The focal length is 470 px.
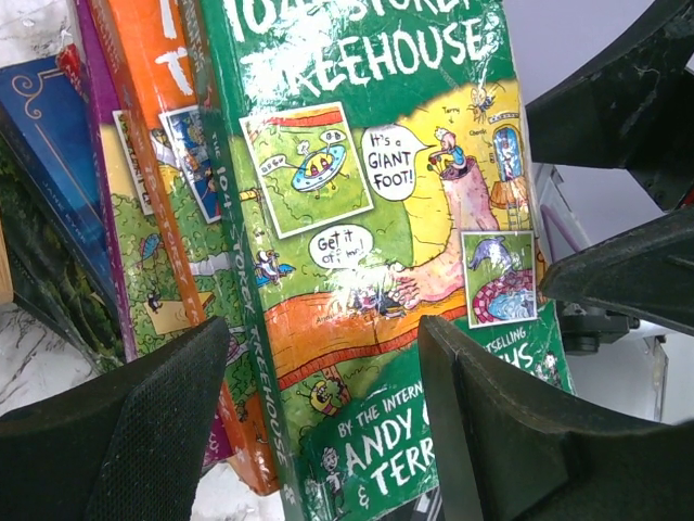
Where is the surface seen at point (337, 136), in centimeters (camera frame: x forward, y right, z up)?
(15.9, -0.3, 4.2)

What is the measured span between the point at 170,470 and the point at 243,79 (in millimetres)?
110

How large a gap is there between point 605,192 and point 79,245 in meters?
0.642

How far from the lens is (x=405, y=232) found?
0.170m

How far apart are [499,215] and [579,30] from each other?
510 mm

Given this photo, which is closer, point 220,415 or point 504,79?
point 220,415

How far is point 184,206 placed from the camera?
0.507 ft

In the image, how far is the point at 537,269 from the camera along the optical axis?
8.00 inches

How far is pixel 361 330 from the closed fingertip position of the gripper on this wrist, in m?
0.016

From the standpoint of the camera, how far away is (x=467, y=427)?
9.4 centimetres

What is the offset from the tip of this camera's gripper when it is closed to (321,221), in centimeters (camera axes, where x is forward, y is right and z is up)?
(0.4, 0.0, 3.3)

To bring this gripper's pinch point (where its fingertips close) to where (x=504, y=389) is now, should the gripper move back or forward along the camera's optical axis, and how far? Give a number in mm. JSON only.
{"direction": "back", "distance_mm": 63}

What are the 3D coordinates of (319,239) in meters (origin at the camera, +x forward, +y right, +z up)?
(0.152, -0.009, 0.007)

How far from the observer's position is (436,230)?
17.8 centimetres

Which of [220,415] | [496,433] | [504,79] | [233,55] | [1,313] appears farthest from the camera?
[1,313]

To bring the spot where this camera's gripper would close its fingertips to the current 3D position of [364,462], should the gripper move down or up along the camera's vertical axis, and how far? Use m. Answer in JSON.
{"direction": "down", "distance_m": 0.046}

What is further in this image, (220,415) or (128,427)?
(220,415)

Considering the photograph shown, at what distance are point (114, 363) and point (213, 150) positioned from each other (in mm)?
158

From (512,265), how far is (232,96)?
0.128 meters

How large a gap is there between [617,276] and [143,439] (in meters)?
0.141

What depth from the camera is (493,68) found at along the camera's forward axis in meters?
0.197

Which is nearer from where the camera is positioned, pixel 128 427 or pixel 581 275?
pixel 128 427

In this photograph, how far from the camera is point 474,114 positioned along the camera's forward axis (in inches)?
7.54

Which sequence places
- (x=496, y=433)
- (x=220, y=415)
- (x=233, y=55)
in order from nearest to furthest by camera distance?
(x=496, y=433) < (x=233, y=55) < (x=220, y=415)

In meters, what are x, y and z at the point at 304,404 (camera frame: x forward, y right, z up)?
(0.146, -0.013, -0.045)

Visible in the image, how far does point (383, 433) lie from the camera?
0.158 meters

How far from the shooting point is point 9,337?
24.6 centimetres
